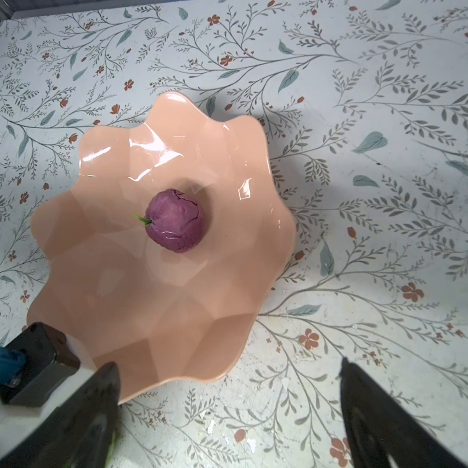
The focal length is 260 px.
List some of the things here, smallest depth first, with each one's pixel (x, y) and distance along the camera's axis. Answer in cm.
1. purple round vegetable: [173, 220], 22.8 cm
2. pink scalloped bowl: [162, 315], 24.9 cm

